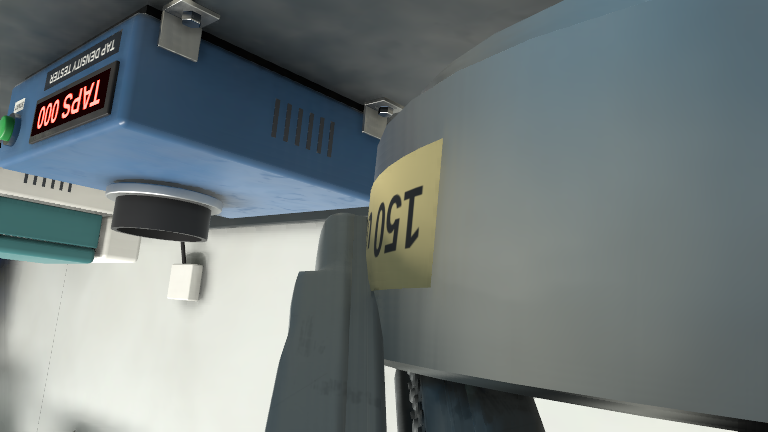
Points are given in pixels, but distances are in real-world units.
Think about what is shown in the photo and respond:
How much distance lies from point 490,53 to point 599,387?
59 millimetres

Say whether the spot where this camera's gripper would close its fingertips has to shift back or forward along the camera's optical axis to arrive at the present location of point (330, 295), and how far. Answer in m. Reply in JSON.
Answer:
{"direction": "back", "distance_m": 0.042}

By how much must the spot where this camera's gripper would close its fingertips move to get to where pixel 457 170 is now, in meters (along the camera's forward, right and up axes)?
(-0.061, 0.011, 0.020)

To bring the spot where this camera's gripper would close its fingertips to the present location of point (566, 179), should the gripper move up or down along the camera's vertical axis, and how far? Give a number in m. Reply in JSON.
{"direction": "up", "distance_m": 0.018}

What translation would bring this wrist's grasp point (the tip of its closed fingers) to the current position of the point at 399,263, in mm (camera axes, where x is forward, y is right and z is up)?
(-50, 3, 5)

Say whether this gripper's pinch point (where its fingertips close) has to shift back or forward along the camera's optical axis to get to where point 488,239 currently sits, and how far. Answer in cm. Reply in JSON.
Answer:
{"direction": "back", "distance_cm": 6.9}

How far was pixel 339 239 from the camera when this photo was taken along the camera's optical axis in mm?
132

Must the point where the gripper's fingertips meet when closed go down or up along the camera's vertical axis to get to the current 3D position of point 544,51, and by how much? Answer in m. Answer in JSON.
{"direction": "up", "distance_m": 0.035}

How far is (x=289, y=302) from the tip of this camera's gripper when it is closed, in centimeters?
85.7

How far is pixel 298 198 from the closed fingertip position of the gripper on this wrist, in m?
0.428

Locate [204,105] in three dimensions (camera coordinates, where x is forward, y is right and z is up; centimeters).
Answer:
(43.0, -12.9, 7.9)

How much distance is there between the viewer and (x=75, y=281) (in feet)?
5.200

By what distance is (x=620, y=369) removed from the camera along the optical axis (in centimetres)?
6.6

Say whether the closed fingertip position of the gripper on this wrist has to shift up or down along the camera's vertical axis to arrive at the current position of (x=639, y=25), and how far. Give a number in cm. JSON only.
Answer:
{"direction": "up", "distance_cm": 3.6}

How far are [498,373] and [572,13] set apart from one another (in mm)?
53

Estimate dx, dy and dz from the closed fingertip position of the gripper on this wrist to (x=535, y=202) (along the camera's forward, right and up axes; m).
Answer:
(-0.075, 0.020, 0.015)

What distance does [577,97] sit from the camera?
3.03 inches

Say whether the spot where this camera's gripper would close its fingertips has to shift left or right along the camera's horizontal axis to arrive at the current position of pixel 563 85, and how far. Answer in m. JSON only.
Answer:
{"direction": "right", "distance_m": 0.023}

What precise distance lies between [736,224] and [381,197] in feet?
0.223

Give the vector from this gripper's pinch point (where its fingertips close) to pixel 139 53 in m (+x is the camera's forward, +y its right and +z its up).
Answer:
(0.244, -0.162, 0.120)
